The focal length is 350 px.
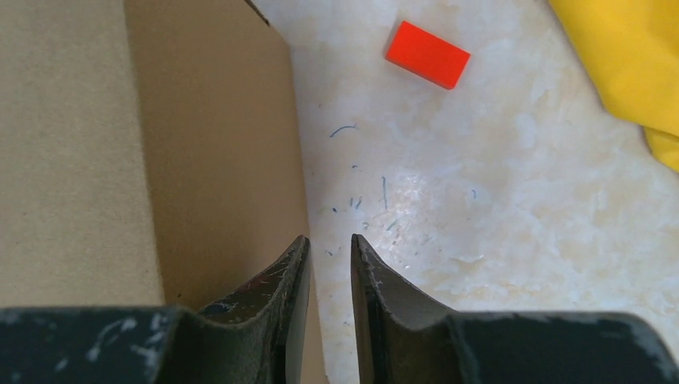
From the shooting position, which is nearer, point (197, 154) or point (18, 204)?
point (18, 204)

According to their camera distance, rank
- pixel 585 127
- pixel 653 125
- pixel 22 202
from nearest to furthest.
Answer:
pixel 22 202 < pixel 653 125 < pixel 585 127

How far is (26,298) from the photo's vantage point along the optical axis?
85 millimetres

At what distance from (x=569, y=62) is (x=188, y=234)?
26.6 centimetres

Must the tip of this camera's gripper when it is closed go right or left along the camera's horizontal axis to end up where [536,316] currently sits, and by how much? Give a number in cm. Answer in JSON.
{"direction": "right", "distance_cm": 2.3}

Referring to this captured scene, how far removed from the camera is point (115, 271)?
83 millimetres

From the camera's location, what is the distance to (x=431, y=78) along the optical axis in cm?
22.8

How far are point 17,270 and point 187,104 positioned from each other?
0.059m

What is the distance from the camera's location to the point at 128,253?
8.2 cm

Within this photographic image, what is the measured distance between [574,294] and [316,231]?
0.211 m

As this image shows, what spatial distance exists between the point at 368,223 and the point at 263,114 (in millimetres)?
122

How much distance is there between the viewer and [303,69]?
238 millimetres

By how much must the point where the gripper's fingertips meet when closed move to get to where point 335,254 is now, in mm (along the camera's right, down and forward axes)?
(0, 25, 116)

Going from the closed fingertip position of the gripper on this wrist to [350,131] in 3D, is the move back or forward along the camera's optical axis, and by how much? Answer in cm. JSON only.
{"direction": "forward", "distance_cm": 9.7}

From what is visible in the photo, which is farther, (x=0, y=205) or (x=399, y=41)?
(x=399, y=41)

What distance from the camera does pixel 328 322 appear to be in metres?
0.276

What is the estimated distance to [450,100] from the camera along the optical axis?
242 millimetres

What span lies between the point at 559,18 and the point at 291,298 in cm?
24.7

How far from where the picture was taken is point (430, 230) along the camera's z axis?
261 millimetres

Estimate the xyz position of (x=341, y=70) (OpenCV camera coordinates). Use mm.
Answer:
(1, -85, 238)

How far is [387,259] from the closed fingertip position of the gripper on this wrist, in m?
0.127

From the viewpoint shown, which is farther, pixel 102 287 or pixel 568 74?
pixel 568 74

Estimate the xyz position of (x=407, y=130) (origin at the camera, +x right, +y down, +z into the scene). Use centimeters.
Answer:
(4.8, -4.5, 24.7)

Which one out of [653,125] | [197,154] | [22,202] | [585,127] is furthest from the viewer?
[585,127]

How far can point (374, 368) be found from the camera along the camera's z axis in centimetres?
7.8

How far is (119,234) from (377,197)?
192mm

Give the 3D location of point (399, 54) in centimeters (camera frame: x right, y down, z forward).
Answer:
(3.9, -9.1, 22.4)
